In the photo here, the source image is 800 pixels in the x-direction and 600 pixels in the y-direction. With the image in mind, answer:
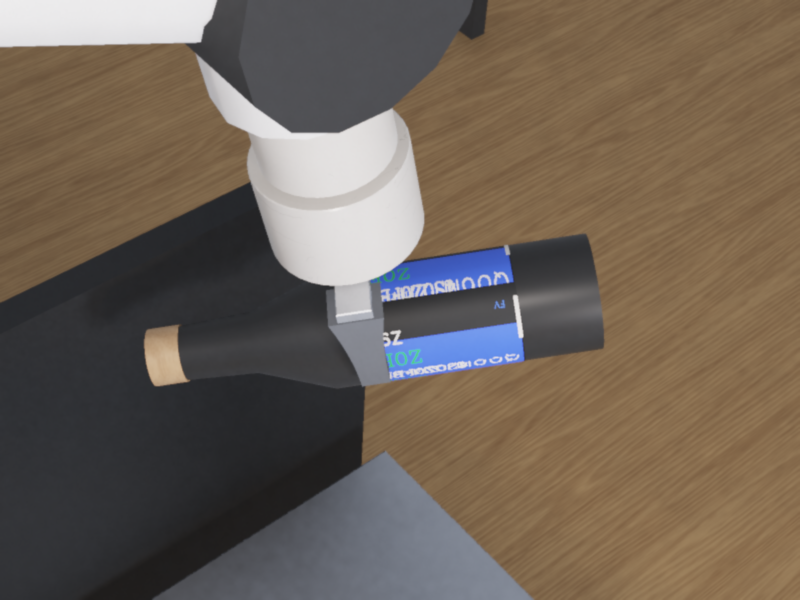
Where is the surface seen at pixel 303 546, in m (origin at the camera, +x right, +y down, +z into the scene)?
(-0.066, 0.168, 0.922)

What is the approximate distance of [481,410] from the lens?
1829 millimetres

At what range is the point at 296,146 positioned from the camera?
1.824 feet

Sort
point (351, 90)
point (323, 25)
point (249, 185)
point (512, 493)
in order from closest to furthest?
point (323, 25) < point (351, 90) < point (249, 185) < point (512, 493)

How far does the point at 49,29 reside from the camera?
422mm

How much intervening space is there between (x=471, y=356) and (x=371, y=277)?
0.286ft

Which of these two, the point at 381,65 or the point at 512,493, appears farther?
the point at 512,493

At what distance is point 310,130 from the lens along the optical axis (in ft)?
1.644

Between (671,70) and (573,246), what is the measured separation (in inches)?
70.55

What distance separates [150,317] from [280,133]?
0.882 ft

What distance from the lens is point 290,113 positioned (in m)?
0.488

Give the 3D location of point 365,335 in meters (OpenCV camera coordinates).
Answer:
(-0.016, 0.016, 0.624)

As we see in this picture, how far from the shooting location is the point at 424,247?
204.2 centimetres

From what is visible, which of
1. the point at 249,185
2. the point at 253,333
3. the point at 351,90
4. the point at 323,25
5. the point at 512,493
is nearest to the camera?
the point at 323,25

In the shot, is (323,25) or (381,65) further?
(381,65)

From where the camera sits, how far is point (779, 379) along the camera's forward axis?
189.4cm

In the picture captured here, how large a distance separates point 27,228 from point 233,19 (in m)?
1.656

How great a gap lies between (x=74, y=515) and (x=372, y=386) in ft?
3.345

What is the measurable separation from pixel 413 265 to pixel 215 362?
0.369 feet

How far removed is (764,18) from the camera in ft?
8.226

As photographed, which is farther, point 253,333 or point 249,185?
point 249,185

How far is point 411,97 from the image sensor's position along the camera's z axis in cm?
229.3

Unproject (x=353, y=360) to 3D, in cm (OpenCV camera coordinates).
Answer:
(-2.2, 2.9, 64.7)
